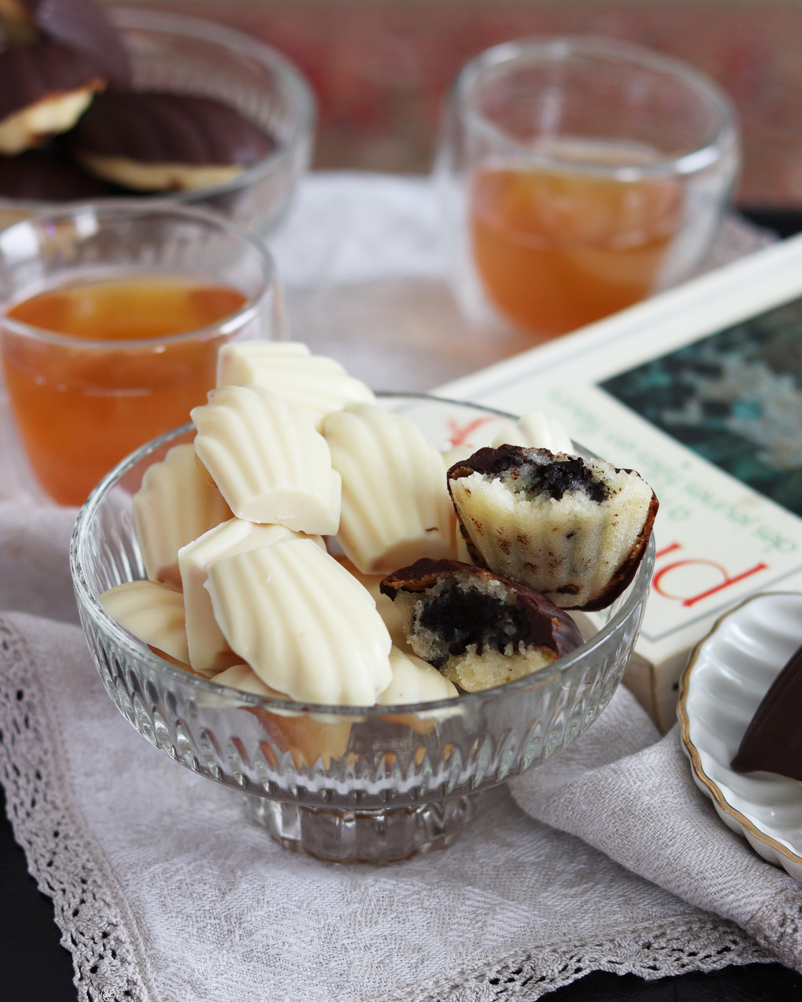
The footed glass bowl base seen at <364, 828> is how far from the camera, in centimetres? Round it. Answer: 36 centimetres.
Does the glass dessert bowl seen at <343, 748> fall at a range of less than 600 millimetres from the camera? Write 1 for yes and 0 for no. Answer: 1
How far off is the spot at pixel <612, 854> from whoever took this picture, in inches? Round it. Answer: 14 inches.
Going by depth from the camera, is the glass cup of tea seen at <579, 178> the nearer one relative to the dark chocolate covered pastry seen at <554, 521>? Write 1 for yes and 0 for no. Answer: 0
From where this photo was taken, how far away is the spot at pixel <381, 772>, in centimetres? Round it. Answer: 32 centimetres.
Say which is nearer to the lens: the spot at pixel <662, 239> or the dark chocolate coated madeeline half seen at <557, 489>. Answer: The dark chocolate coated madeeline half seen at <557, 489>.
